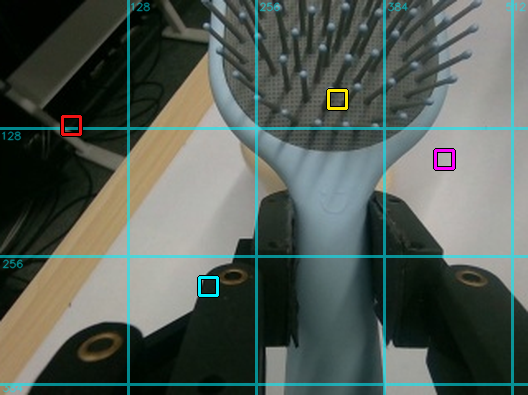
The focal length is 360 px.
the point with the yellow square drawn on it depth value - 0.095 m
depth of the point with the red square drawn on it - 1.806 m
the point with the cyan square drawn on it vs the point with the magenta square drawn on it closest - The point with the cyan square drawn on it
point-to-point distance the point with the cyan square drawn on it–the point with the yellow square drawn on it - 0.059 m
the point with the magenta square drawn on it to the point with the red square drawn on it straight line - 1.880 m
